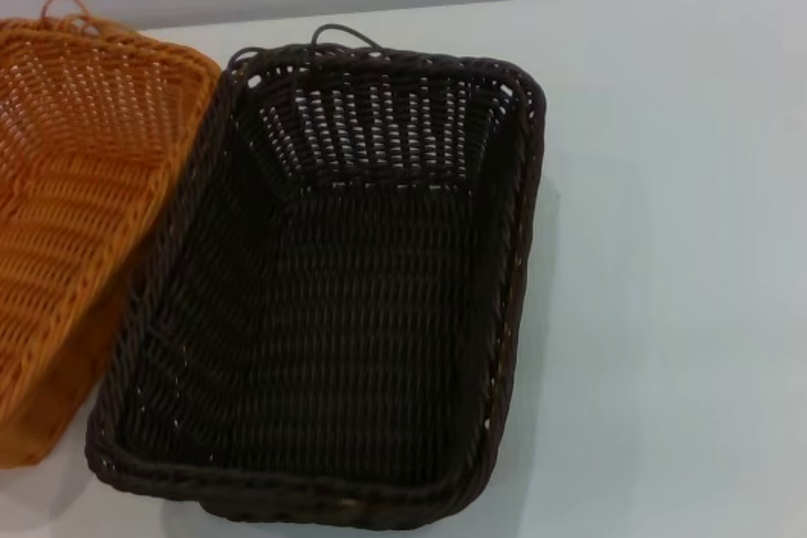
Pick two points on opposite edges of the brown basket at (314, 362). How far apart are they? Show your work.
Physical span: about 20.8 cm
Opposite edges: (152, 258), (518, 313)
Apparent span = sqrt((518 - 152)^2 + (313 - 258)^2) = 370 px
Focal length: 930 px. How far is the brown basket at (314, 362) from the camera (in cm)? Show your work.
Depth = focal length * physical span / apparent span = 930 * 20.8 / 370 = 52.3 cm
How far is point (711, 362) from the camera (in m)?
0.541
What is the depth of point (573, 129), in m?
0.643
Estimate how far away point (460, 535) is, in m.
0.501
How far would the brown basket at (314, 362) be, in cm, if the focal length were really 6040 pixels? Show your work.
Depth = focal length * physical span / apparent span = 6040 * 20.8 / 370 = 339.5 cm
